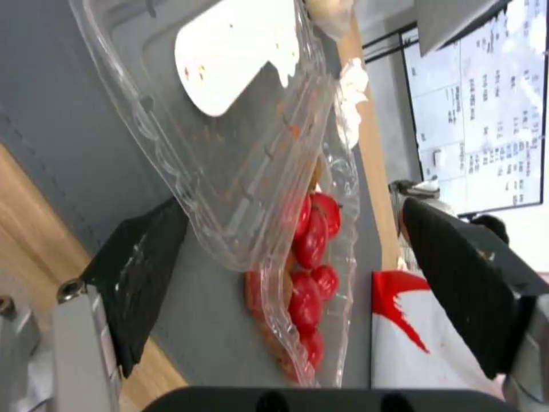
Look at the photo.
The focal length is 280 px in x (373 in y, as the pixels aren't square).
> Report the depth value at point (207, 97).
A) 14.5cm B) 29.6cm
A
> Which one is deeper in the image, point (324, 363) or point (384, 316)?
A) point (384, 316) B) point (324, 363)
A
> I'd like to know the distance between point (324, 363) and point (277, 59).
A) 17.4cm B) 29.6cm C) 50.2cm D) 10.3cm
A
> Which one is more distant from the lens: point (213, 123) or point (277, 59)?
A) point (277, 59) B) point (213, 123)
A
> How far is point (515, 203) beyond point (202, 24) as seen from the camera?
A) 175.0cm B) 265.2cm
B
